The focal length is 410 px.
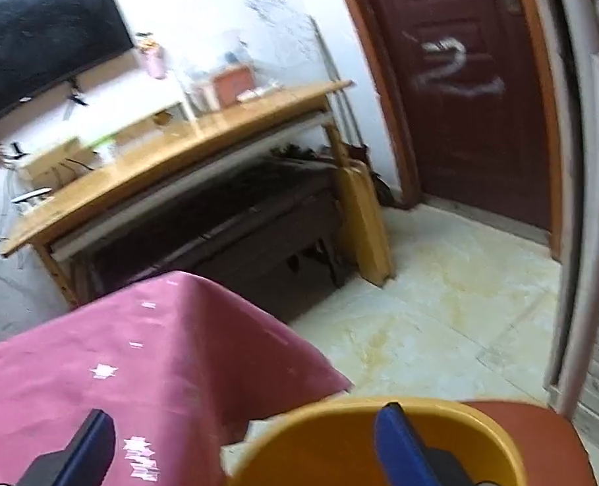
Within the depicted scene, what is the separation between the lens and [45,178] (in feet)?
4.940

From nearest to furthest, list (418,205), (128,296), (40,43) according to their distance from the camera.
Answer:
1. (128,296)
2. (40,43)
3. (418,205)

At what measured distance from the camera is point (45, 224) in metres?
1.046

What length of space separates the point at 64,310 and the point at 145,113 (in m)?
1.017

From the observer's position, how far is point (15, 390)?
0.277m

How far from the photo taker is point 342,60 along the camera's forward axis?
6.758 feet

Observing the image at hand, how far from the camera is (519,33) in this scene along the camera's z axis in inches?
47.03

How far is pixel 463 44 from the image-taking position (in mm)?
1437

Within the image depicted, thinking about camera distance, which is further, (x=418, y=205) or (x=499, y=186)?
(x=418, y=205)

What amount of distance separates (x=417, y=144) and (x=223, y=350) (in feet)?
6.104

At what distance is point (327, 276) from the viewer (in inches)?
71.41

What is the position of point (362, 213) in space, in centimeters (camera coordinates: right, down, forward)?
(24.3, -11.9, 156.1)

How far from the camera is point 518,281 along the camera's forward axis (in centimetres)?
144.0

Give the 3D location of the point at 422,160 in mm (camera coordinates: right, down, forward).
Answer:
(640, -438, 2007)

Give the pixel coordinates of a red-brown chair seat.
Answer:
(563, 446)

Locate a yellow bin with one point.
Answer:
[367, 455]

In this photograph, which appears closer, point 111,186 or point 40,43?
point 111,186

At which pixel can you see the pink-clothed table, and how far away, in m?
[122, 387], 0.247 m

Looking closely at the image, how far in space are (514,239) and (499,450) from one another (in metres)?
1.673

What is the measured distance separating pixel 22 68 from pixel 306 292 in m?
1.622
